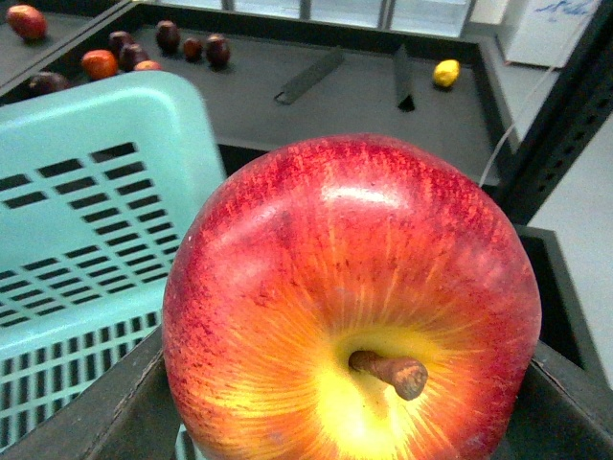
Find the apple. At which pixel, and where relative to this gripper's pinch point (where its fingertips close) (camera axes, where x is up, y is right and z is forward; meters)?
[354, 307], offset (0.010, 0.000, -0.036)

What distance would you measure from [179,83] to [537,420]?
215 millimetres

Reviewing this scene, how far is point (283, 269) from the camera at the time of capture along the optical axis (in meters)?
0.061

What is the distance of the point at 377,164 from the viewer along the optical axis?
66 millimetres

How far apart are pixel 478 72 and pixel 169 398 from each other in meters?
1.282

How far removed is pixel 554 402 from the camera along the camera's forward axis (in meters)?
0.069

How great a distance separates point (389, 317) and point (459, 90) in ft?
3.949

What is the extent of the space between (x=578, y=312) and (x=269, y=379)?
2.126ft

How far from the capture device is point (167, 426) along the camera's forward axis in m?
0.075

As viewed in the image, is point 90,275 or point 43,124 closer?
point 43,124

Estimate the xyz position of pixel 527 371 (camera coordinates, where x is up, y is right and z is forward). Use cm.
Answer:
(-2.7, 4.3, 7.4)

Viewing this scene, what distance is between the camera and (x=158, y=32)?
3.713 ft

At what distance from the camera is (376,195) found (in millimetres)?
62

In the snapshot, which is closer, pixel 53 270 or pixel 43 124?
pixel 43 124

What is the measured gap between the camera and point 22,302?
30.0 cm

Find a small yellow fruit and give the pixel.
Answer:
(445,72)

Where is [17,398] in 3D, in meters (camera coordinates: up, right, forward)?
(-0.132, -0.232, 0.304)

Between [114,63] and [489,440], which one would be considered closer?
[489,440]

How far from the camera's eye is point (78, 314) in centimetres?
33.2
